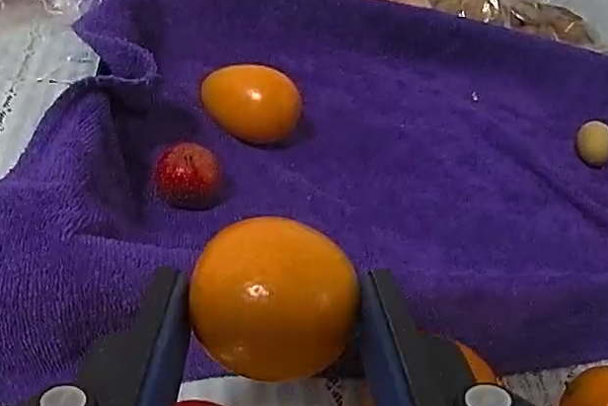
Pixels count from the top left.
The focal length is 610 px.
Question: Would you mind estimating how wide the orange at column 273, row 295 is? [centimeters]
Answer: 3.1 cm

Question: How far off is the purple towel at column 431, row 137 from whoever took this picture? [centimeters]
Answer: 29.1 cm

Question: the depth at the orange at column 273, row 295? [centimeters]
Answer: 10.5 cm

